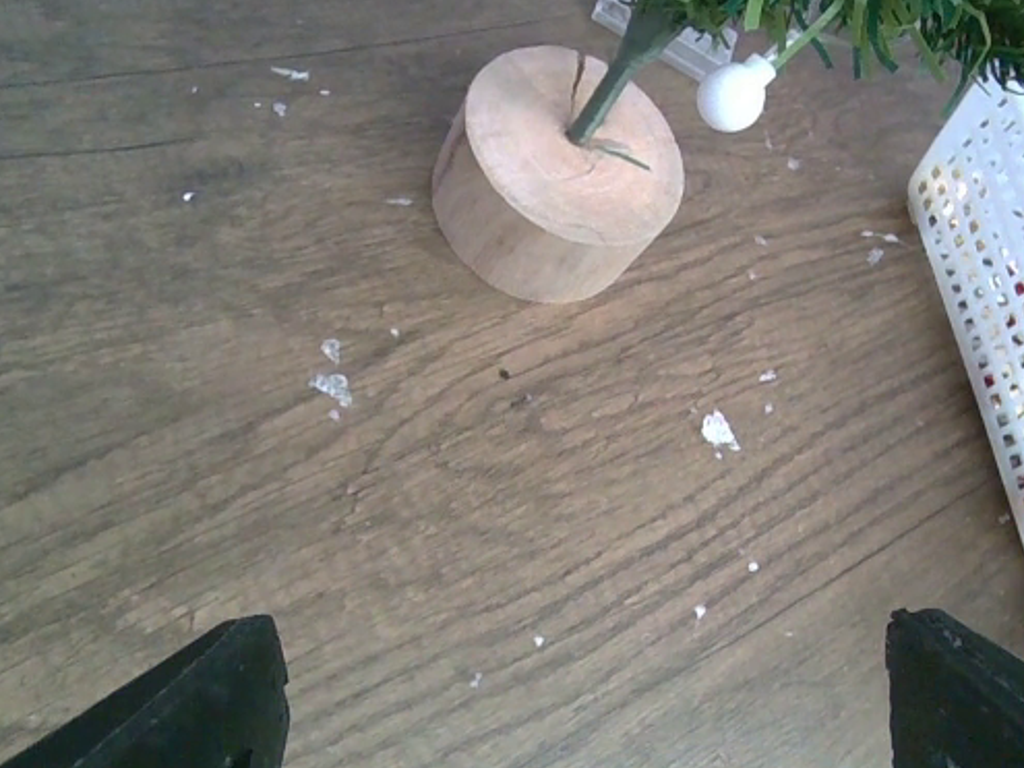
The white ball measures 1.8 cm across.
The distance from the camera to the white ball is 18.3 cm.
